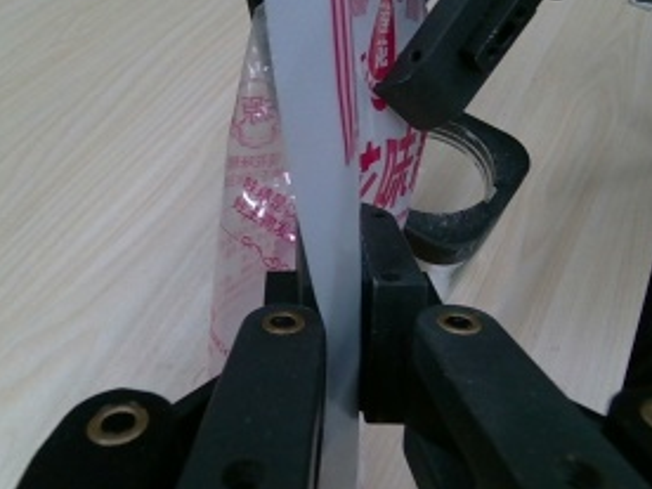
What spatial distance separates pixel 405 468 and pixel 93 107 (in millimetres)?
299

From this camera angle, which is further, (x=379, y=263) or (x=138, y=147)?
(x=138, y=147)

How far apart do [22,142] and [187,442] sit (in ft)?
1.08

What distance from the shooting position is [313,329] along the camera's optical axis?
0.08 metres

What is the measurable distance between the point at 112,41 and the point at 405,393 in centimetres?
39.4

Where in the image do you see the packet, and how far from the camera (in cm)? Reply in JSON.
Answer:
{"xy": [327, 114], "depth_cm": 7.7}

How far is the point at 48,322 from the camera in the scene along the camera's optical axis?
25.7 cm

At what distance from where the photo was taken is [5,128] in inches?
12.97

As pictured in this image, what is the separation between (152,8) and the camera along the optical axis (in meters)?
0.41

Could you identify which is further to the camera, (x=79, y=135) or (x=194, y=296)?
(x=79, y=135)

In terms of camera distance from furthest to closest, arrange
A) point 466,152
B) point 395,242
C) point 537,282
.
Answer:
point 537,282 → point 466,152 → point 395,242

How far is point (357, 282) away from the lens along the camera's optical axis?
0.09 m

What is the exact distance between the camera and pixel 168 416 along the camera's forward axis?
0.06 metres

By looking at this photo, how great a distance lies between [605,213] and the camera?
0.32 meters

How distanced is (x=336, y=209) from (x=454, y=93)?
6.1 cm

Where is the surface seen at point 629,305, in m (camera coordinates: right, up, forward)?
(0.165, -0.034, 0.285)

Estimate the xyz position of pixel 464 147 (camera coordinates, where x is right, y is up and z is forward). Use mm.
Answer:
(64, 45, 241)

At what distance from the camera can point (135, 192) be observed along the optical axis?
0.31 metres
